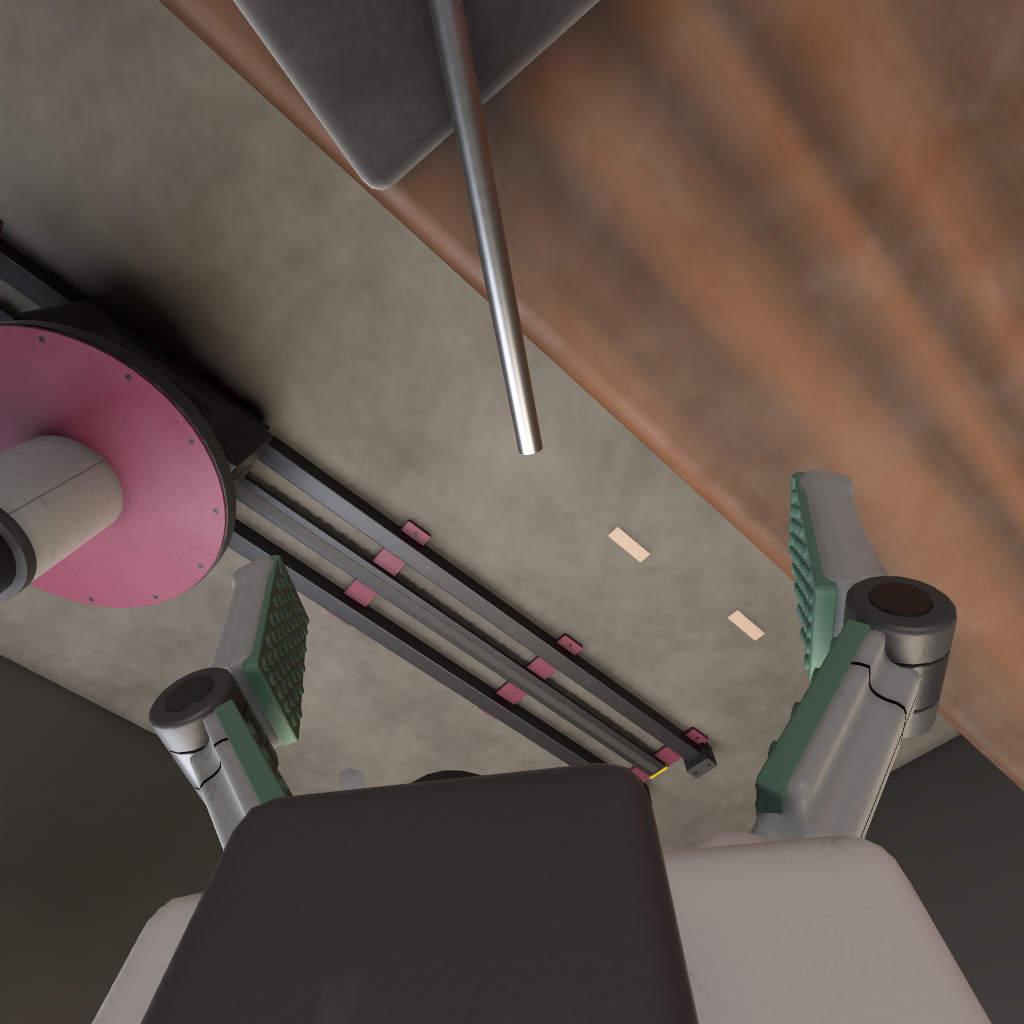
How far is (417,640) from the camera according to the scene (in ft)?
4.294

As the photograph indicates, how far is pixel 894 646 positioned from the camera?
92 mm

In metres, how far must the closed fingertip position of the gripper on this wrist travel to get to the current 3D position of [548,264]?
0.128

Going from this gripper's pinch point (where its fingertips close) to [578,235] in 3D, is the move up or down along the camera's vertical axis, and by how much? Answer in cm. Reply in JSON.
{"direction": "up", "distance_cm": 11.9}

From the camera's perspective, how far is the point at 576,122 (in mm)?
201

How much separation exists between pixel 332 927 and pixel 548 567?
119.0 centimetres

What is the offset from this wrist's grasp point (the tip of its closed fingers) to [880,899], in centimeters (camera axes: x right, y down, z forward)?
(2.6, 2.2, -11.0)

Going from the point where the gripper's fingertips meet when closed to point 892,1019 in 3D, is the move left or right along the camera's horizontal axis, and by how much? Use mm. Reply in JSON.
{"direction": "right", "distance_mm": 23}

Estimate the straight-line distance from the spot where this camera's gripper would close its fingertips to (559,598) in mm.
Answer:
1115

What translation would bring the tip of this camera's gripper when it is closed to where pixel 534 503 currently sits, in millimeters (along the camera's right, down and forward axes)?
(41, -28, 987)

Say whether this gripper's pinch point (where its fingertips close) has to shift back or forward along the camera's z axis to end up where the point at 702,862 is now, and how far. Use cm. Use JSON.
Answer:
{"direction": "back", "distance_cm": 10.5}

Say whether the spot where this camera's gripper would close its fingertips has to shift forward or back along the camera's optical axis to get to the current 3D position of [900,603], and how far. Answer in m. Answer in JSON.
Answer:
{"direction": "back", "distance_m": 0.063}

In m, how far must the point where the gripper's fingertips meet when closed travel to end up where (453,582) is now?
1.053

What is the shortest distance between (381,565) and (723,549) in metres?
0.729

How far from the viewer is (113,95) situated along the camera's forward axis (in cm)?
84.7

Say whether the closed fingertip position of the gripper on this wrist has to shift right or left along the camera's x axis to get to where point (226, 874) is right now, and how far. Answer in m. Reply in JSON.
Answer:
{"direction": "left", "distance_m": 0.025}

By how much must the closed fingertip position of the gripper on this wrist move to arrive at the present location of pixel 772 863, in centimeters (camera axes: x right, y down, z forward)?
(1.9, 2.1, -10.6)

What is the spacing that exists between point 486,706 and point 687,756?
530mm

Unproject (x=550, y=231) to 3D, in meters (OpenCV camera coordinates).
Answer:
(0.015, -0.109, 0.218)

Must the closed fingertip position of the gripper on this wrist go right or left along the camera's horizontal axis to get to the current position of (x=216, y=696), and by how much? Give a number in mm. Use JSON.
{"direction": "left", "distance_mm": 62}
